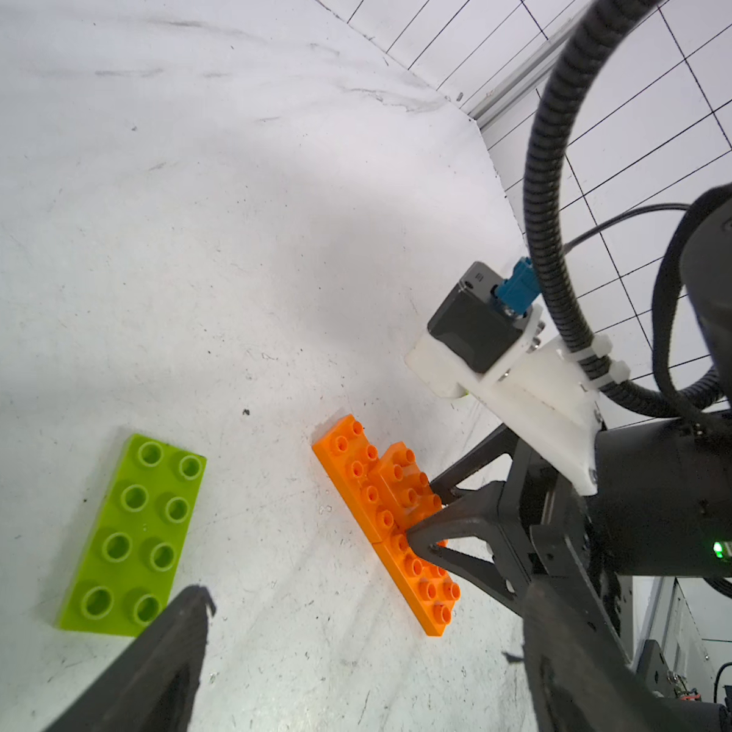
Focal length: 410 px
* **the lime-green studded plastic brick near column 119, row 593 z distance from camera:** 14.0 centimetres
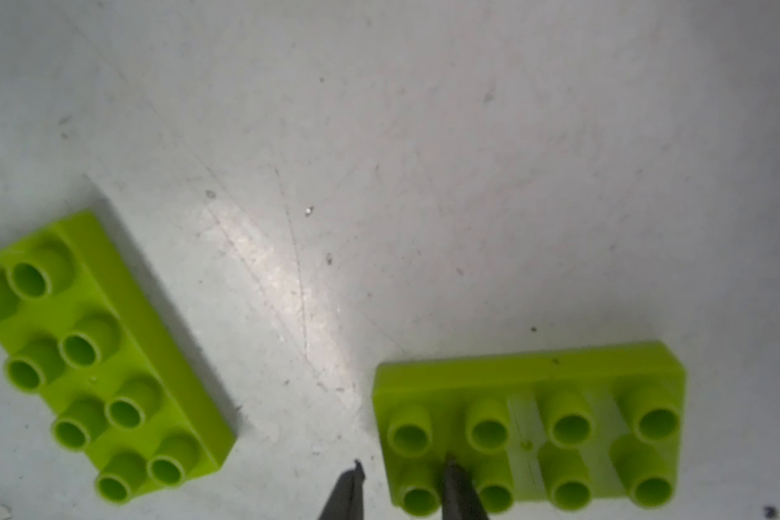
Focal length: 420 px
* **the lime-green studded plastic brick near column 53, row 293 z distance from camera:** 8.4 centimetres
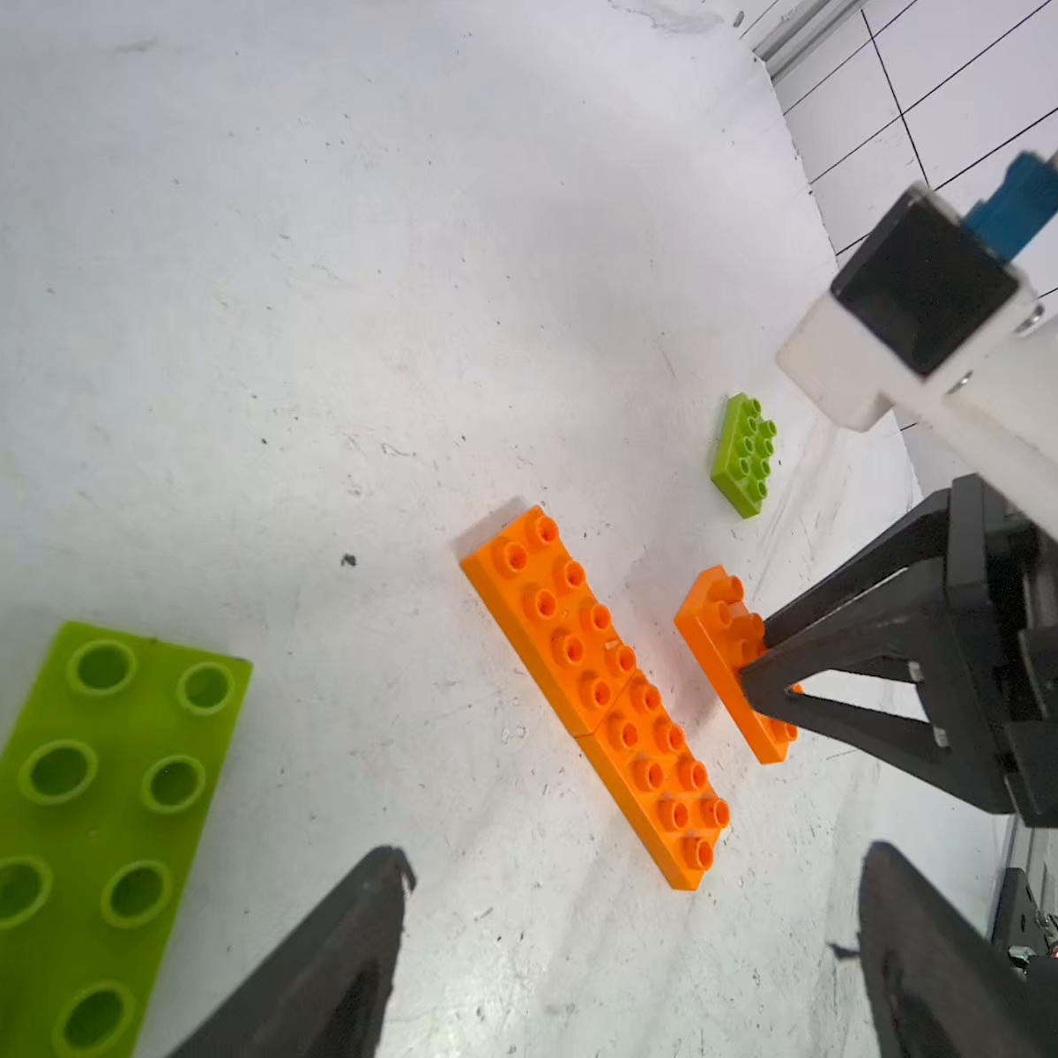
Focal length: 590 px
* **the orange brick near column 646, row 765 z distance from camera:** 18.9 centimetres
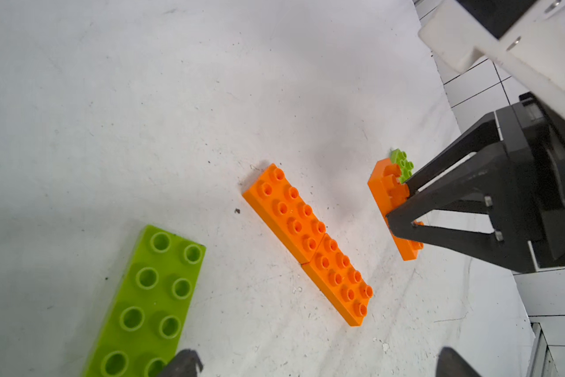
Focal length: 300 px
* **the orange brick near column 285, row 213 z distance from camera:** 19.9 centimetres
